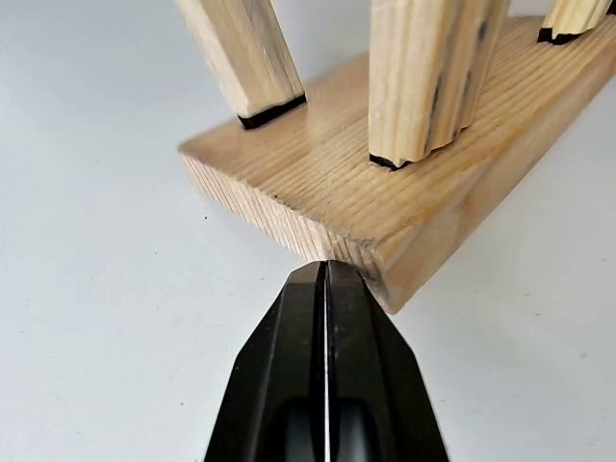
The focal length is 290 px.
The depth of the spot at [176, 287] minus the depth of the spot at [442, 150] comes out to 0.9 inches.
